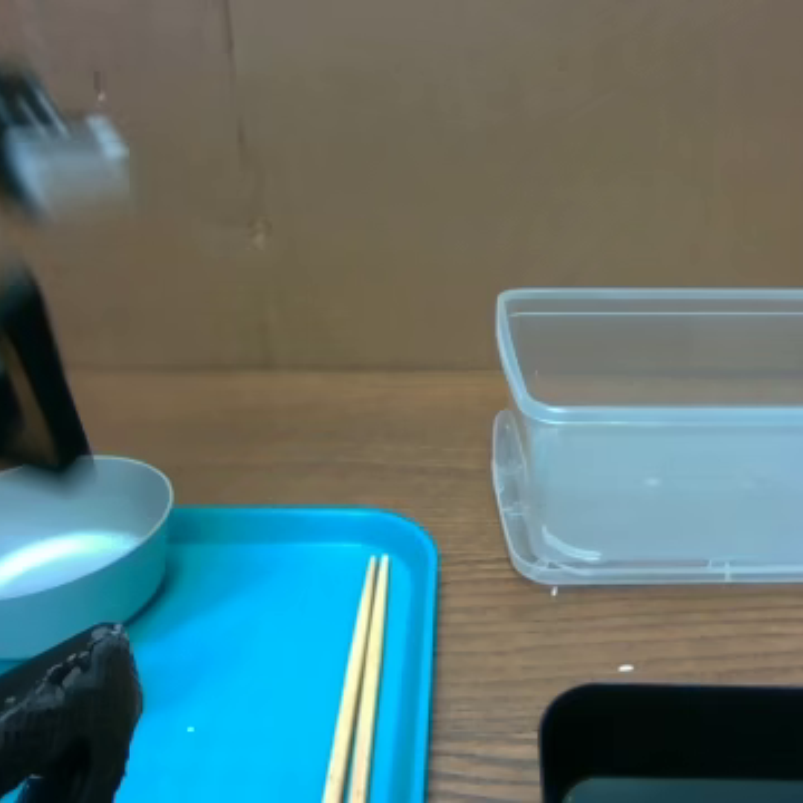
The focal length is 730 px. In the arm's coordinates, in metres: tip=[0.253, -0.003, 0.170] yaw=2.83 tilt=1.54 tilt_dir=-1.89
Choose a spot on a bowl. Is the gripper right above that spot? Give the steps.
Bowl: at (27, 558)
Spot straight below the gripper: below the image
Gap right in the image ≈ -0.242 m
Gap up in the image ≈ 0.237 m
Image right, in the arm's axes = (cos(yaw), sin(yaw)) = (cos(2.83), sin(2.83)) = (-0.952, 0.307)
Image up, in the arm's axes = (-sin(yaw), cos(yaw)) = (-0.307, -0.952)
Move = gap right × image right + gap up × image up = -0.242 × (-0.952, 0.307) + 0.237 × (-0.307, -0.952) = (0.158, -0.300) m
Goal = tip + move = (0.253, -0.003) + (0.158, -0.300) = (0.411, -0.303) m
Length of the move = √(0.158² + (-0.300)²) = 0.339 m
Lined up (within 0.02 m)? 0.339 ≥ 0.02, so no
